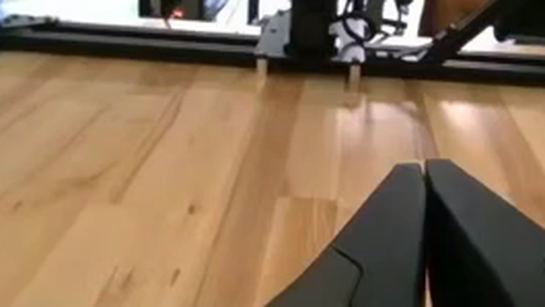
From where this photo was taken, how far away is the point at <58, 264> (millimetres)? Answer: 431 mm
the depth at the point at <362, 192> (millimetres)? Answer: 517 mm
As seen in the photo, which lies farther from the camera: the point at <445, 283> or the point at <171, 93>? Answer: the point at <171, 93>
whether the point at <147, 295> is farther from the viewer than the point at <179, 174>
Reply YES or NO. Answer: NO
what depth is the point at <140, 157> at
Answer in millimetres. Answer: 566 mm
